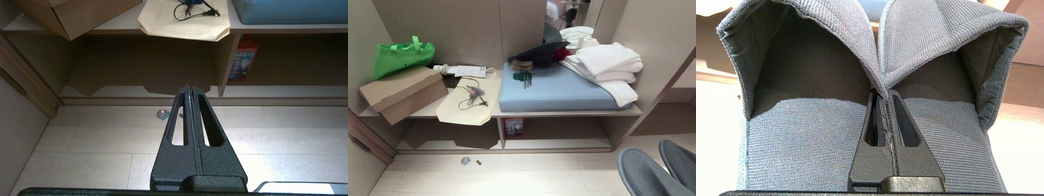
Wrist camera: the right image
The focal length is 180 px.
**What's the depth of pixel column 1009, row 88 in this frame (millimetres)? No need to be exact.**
By my estimate, pixel column 1009, row 88 is 1049 millimetres from the camera.

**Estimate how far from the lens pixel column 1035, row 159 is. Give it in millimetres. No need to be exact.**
In camera coordinates, pixel column 1035, row 159 has a depth of 803 millimetres.

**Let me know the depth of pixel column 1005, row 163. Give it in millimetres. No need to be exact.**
The depth of pixel column 1005, row 163 is 772 millimetres.

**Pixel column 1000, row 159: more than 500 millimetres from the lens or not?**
Yes

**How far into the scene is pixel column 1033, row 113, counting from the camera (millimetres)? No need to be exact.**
The distance from the camera to pixel column 1033, row 113 is 957 millimetres.

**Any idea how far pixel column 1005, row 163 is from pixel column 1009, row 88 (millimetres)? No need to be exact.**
The straight-line distance between pixel column 1005, row 163 and pixel column 1009, row 88 is 502 millimetres.

